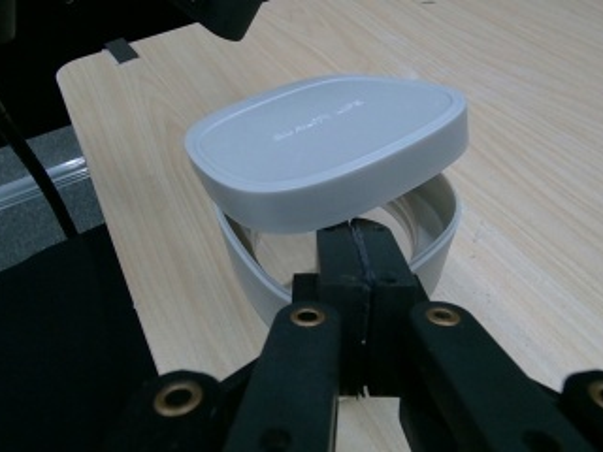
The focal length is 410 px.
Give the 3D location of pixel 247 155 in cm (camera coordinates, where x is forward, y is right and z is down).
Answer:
(10.4, -1.3, -1.8)

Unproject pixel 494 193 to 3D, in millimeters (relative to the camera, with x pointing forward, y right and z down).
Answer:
(266, 128, -22)

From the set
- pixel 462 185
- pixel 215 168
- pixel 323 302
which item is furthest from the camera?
pixel 462 185

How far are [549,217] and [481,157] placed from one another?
0.063 meters

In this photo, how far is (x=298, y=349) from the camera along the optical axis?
63 millimetres

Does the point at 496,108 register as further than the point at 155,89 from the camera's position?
No

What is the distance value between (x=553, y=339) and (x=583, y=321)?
2.1 cm

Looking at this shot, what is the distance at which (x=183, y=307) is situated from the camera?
0.758ft

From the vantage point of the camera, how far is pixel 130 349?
0.979 ft

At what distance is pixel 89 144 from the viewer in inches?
12.83

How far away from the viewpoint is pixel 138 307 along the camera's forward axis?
23.3 cm

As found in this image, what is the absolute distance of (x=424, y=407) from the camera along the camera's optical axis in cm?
6.8

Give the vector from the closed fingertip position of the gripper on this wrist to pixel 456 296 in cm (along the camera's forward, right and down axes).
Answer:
(11.1, 7.3, 3.2)

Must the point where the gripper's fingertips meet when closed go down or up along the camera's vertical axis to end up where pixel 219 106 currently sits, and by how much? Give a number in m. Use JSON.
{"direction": "up", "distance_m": 0.107}

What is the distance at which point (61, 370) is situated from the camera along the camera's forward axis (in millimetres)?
287

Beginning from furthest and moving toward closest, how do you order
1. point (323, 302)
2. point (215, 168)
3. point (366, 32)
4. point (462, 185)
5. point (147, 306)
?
1. point (366, 32)
2. point (462, 185)
3. point (147, 306)
4. point (215, 168)
5. point (323, 302)

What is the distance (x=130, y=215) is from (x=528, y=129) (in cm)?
29.3

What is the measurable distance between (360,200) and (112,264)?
0.935ft

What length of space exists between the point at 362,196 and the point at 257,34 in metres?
0.376

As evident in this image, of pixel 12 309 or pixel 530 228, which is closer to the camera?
pixel 530 228

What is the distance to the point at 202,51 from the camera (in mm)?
401

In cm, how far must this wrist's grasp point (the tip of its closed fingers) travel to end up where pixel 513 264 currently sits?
16.4

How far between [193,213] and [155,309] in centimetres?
7.0

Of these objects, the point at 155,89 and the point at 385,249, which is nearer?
the point at 385,249

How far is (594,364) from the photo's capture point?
0.195 meters

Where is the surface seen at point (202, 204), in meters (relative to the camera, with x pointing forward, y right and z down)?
(0.277, -0.066, -0.015)

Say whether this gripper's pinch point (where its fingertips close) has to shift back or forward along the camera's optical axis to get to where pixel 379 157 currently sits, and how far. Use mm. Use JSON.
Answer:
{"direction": "back", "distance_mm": 21}
